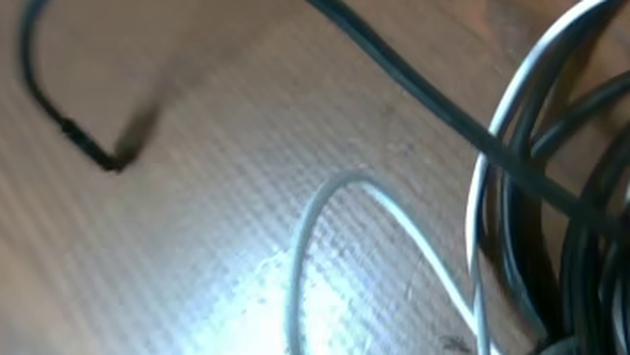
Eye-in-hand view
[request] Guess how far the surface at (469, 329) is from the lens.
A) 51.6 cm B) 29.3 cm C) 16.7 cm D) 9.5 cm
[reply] C
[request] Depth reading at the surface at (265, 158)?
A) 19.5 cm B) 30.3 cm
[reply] A
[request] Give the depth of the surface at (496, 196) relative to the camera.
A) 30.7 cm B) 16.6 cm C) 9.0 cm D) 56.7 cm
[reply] B
